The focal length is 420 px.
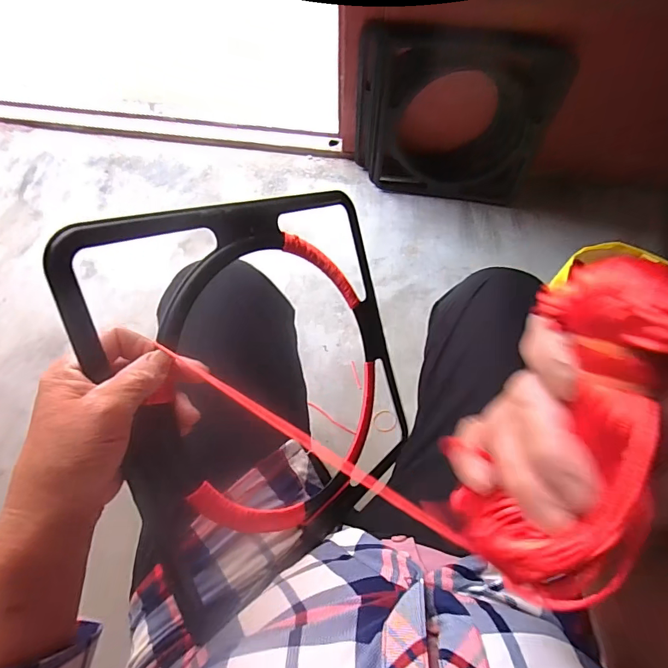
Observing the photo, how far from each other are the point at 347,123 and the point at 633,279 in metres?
0.878

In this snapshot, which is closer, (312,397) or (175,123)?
(312,397)

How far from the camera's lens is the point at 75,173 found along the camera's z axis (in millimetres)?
1011

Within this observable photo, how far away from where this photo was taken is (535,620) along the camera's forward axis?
266 mm

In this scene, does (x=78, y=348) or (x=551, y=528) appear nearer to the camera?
(x=551, y=528)

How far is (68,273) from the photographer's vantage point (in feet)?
0.843

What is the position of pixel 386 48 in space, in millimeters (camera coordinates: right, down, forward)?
(92, -499, 739)

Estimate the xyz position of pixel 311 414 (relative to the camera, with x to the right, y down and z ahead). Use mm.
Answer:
(-43, 157, 826)

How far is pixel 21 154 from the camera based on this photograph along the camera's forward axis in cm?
102.6

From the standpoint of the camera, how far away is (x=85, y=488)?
0.243 metres

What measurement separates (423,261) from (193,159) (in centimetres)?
60.2

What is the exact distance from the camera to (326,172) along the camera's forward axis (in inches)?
39.29

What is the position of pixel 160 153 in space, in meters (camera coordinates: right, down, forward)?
(-0.421, -0.438, 1.026)

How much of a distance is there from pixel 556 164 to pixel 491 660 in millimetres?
970

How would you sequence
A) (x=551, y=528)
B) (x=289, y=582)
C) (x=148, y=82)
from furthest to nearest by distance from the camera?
(x=148, y=82) → (x=289, y=582) → (x=551, y=528)

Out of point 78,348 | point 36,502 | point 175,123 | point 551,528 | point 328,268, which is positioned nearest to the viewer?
point 551,528

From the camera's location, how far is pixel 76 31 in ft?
4.609

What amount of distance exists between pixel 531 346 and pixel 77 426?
0.239m

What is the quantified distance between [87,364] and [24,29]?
5.721 feet

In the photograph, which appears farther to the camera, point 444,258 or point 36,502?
point 444,258

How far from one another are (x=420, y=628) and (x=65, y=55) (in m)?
1.737

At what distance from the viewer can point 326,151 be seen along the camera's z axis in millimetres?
1012

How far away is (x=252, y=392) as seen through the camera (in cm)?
75.9
